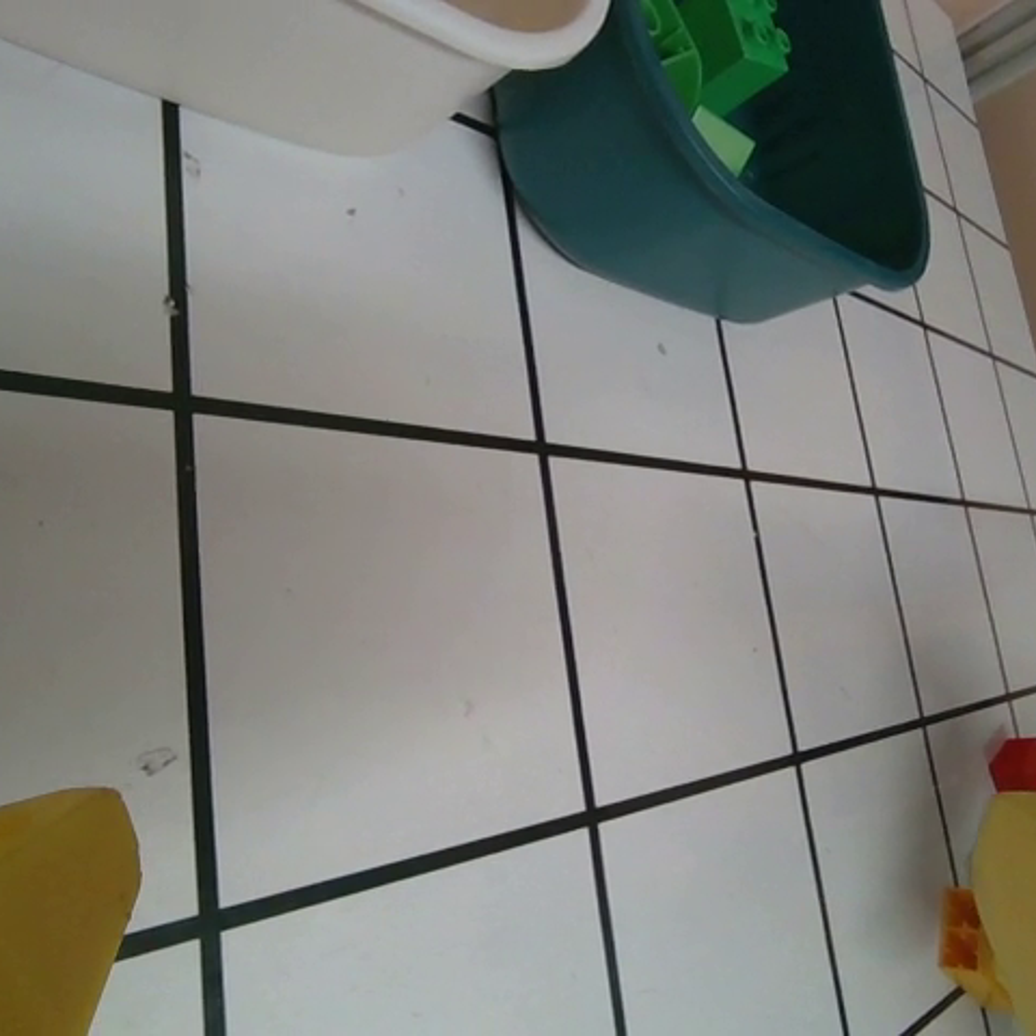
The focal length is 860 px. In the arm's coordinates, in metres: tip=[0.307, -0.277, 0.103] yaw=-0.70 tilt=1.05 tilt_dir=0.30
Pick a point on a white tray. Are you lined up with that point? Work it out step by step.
White tray: pixel (290, 65)
Spot straight below the gripper: (207, 833)
Error right in the picture ≈ -0.020 m (as if seen from straight overhead; perspective puts the point's pixel right of the landing spot)
Error up in the picture ≈ 0.144 m
Picture right, in the arm's axes = (cos(yaw), sin(yaw)) = (cos(-0.70), sin(-0.70)) = (0.765, -0.644)
Picture up, in the arm's axes = (-sin(yaw), cos(yaw)) = (0.644, 0.765)
Move = error right × picture right + error up × picture up = -0.020 × (0.765, -0.644) + 0.144 × (0.644, 0.765) = (0.077, 0.123) m
Goal = tip + move = (0.307, -0.277) + (0.077, 0.123) = (0.384, -0.154) m
Distance to move = √(0.077² + 0.123²) = 0.145 m
Lined up (within 0.02 m)? 0.145 ≥ 0.02, so no
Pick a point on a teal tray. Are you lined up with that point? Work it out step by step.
Teal tray: pixel (719, 195)
Spot straight below the gripper: (207, 833)
Error right in the picture ≈ 0.080 m
Error up in the picture ≈ 0.151 m
Picture right, in the arm's axes = (cos(yaw), sin(yaw)) = (cos(-0.70), sin(-0.70)) = (0.765, -0.644)
Picture up, in the arm's axes = (-sin(yaw), cos(yaw)) = (0.644, 0.765)
Move = error right × picture right + error up × picture up = 0.080 × (0.765, -0.644) + 0.151 × (0.644, 0.765) = (0.158, 0.064) m
Goal = tip + move = (0.307, -0.277) + (0.158, 0.064) = (0.465, -0.213) m
Distance to move = √(0.158² + 0.064²) = 0.170 m
Lined up (within 0.02 m)? 0.170 ≥ 0.02, so no
